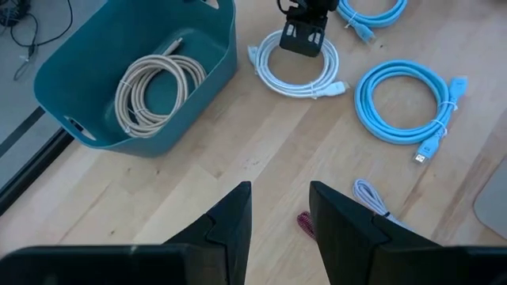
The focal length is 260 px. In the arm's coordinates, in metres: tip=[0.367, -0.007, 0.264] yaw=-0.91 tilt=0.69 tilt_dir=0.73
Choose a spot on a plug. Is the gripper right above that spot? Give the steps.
Plug: pixel (428, 147)
Going straight down, the gripper lands at: (274, 220)
Error right in the picture ≈ 0.219 m
Error up in the picture ≈ 0.096 m
Picture right, in the arm's axes = (cos(yaw), sin(yaw)) = (cos(-0.91), sin(-0.91)) = (0.614, -0.790)
Picture up, in the arm's axes = (-sin(yaw), cos(yaw)) = (0.790, 0.614)
Move = error right · picture right + error up · picture up = 0.219 · (0.614, -0.790) + 0.096 · (0.790, 0.614) = (0.210, -0.114) m
Goal = tip + move = (0.367, -0.007) + (0.210, -0.114) = (0.577, -0.121) m
Distance to move = √(0.210² + (-0.114)²) = 0.239 m
Lined up (within 0.02 m)? 0.239 ≥ 0.02, so no
